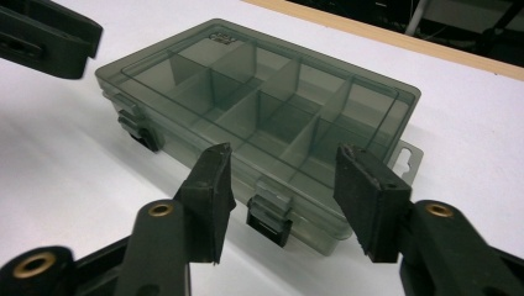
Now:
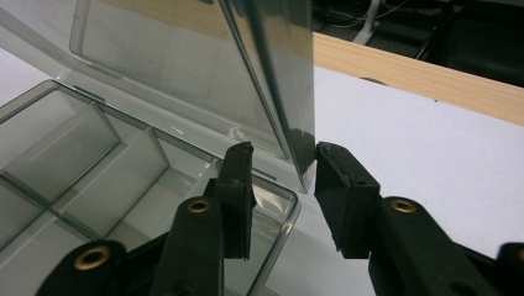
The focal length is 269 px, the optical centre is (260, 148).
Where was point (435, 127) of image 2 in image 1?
[496, 90]
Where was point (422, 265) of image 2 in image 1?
on the gripper
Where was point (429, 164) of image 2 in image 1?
[493, 112]
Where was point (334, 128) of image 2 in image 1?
[415, 84]
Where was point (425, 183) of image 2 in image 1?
[491, 122]
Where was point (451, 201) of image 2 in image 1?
[513, 134]
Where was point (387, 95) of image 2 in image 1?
[455, 68]
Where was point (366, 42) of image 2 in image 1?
hidden
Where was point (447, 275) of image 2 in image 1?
on the gripper
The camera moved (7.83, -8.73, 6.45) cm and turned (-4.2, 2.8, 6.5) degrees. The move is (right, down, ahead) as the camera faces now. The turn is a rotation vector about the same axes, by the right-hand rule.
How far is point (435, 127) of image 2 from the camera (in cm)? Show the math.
In image 1: (496, 90)
Lens distortion: small
Without the rotation = (496, 90) rotated by (4.2, -2.8, -6.5) degrees = (470, 46)
Parallax in y = 46 - 127 = -81 px
Pixels from centre = 46 - 148 = -102 px
Depth = (focal length × move down - pixels from centre × move ahead) / parallax = (269 × (-8.73) - (-102) × 6.45) / (-81) = (-2348.37 - (-657.9)) / (-81) = -1690.47 / (-81) = 20.9 cm
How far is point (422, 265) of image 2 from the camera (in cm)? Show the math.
In image 1: it moves with the camera, so can't triangulate
Estimated depth ≈ 5.1 cm
